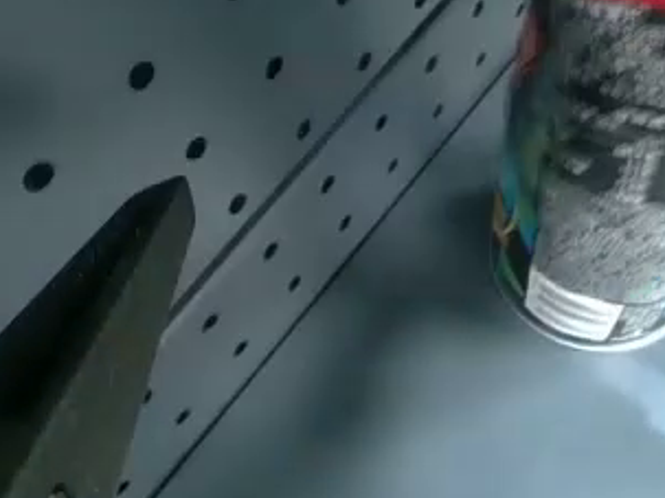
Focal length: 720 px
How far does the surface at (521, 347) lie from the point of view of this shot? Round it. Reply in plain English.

From where the picture was taken, the surface at (521, 347) is about 21 cm away.

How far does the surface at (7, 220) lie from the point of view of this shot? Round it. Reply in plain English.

From where the picture was taken, the surface at (7, 220) is about 12 cm away.

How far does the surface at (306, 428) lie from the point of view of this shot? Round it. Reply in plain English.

From where the picture was taken, the surface at (306, 428) is about 22 cm away.

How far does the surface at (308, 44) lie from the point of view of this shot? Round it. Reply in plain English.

From where the picture was taken, the surface at (308, 44) is about 16 cm away.

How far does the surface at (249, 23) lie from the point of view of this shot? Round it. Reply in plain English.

From where the picture was taken, the surface at (249, 23) is about 14 cm away.

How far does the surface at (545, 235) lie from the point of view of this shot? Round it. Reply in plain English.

From where the picture was taken, the surface at (545, 235) is about 15 cm away.

